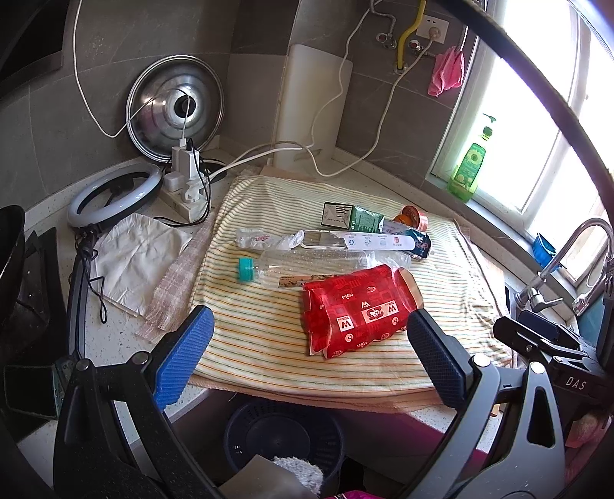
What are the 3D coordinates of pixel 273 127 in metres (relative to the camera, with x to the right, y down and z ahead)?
(-0.087, -0.296, 0.545)

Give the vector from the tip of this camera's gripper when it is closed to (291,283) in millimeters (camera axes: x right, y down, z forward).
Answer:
(-22, 20, 186)

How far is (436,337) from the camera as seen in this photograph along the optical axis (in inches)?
3.35

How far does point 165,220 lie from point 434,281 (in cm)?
53.2

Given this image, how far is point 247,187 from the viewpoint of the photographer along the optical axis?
1.656 feet

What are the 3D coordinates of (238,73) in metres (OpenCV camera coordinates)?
(-0.200, -0.487, 0.525)

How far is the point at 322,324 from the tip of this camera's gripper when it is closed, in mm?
157

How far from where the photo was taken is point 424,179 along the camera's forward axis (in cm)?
65.0

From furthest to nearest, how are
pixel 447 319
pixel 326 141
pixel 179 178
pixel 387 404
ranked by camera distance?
1. pixel 326 141
2. pixel 179 178
3. pixel 447 319
4. pixel 387 404

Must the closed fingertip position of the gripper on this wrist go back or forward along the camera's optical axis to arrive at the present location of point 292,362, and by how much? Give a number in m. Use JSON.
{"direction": "forward", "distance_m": 0.137}

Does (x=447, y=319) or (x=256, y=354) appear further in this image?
(x=447, y=319)

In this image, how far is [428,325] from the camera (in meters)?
0.092

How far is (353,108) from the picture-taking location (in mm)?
670

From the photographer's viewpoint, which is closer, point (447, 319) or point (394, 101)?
point (447, 319)

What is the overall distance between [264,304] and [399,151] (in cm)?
61.2

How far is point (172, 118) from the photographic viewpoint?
1.503ft

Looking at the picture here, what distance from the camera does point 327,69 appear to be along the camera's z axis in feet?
1.686

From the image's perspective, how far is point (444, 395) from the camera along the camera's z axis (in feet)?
0.224

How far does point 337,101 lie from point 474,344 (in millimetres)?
718

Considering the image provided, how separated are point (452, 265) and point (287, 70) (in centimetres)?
57.8

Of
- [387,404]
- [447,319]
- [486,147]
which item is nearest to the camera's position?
[387,404]

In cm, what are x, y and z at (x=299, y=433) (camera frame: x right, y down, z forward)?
(-2.6, 54.1, 51.0)

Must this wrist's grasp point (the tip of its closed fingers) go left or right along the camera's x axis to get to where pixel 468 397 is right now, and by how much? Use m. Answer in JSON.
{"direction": "right", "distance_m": 0.055}

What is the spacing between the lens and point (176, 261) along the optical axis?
323mm

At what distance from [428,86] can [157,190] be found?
0.736 m

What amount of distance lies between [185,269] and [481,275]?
0.607 m

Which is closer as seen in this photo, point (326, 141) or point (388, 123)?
point (388, 123)
